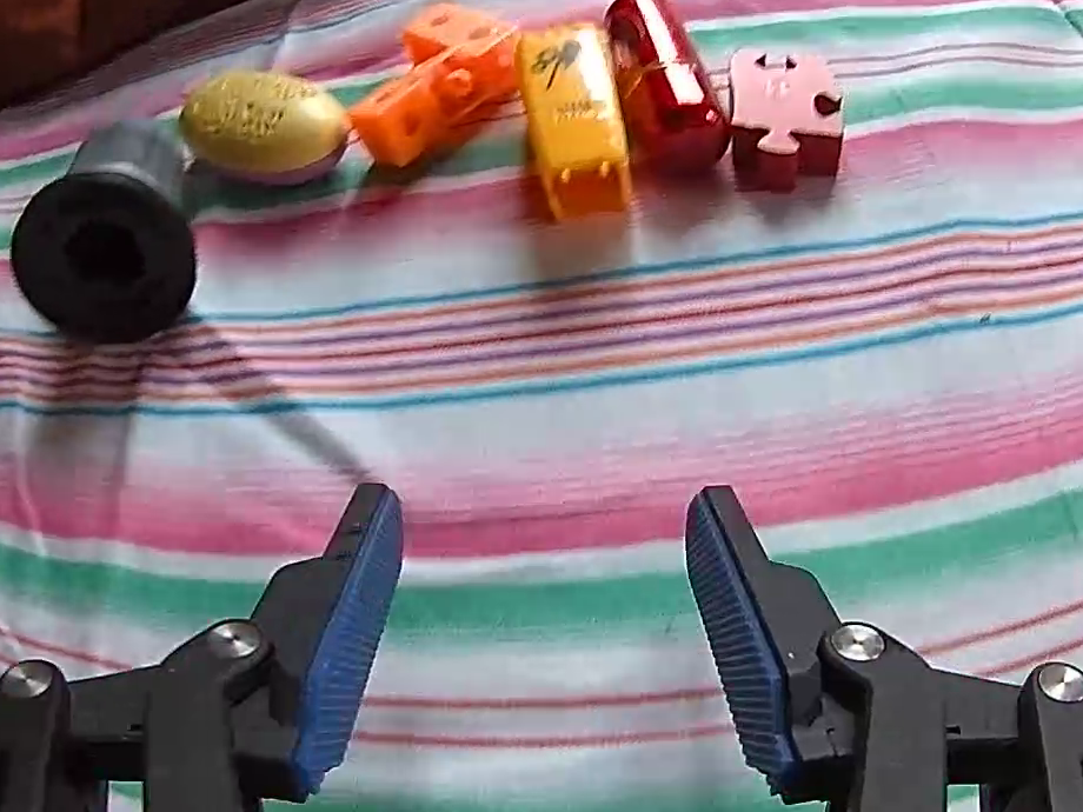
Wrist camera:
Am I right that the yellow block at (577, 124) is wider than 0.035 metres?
no
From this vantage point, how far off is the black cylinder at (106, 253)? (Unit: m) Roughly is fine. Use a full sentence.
From the lens, the black cylinder at (106, 253) is about 0.18 metres away.
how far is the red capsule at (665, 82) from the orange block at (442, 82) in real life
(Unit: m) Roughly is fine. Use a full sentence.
The Euclidean distance from the orange block at (442, 82) to the red capsule at (665, 82) measures 0.07 metres.
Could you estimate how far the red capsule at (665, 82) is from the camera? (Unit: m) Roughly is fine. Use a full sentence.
The image puts the red capsule at (665, 82) at a depth of 0.19 metres.
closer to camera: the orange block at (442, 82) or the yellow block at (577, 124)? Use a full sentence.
Of the orange block at (442, 82) and the yellow block at (577, 124), nearest the camera position is the yellow block.
